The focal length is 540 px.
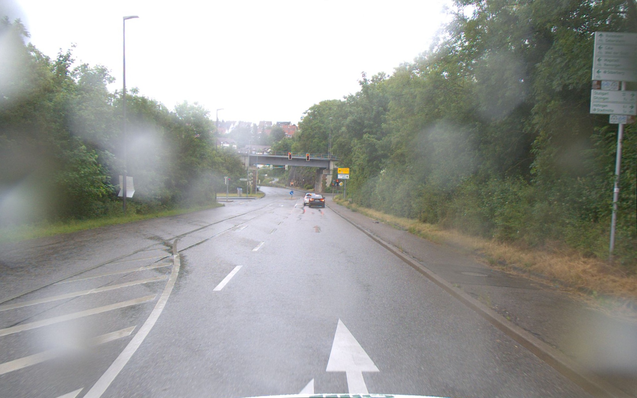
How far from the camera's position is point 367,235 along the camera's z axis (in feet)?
64.5

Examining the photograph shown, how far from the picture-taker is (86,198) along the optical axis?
25.5m

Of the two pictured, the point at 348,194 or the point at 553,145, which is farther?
the point at 348,194

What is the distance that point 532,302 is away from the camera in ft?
24.8

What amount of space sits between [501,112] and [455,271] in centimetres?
1062

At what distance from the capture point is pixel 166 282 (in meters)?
9.04

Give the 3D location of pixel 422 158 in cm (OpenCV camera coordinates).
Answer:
(608, -222, 3294)

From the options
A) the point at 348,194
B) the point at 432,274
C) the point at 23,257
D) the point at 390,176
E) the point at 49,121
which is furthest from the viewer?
the point at 348,194

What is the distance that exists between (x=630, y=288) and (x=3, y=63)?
802 inches

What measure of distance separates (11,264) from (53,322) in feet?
19.2

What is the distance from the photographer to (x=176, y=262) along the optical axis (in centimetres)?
1149

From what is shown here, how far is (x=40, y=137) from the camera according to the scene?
20.7m

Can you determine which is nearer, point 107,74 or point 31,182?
point 31,182

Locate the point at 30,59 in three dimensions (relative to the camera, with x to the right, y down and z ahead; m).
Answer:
(-10.59, -4.68, 19.36)

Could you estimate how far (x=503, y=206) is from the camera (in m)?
15.3

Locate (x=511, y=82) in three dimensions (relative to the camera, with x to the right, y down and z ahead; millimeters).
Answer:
(4900, -2815, 14011)

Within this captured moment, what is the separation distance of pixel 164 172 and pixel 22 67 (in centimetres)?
2141

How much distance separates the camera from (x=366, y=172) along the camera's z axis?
51.7 m

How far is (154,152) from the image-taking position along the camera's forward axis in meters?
37.4

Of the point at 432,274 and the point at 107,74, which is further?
the point at 107,74

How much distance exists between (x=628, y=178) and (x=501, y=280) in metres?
2.82

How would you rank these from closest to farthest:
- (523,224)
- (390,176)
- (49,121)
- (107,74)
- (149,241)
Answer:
(523,224), (149,241), (49,121), (107,74), (390,176)

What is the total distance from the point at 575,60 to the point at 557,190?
2.77 m
